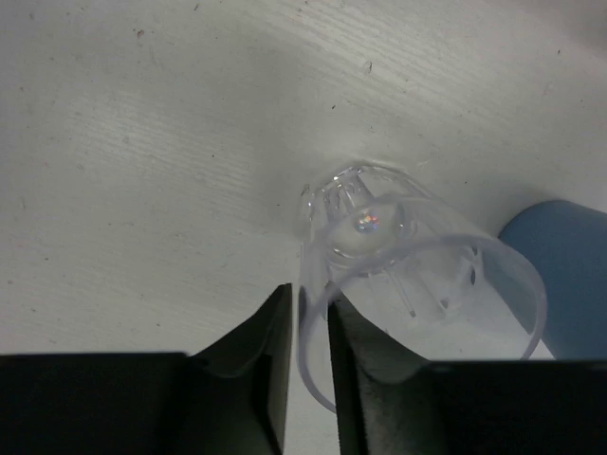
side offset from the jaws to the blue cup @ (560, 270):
right by 0.110 m
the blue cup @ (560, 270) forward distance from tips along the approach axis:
0.009 m
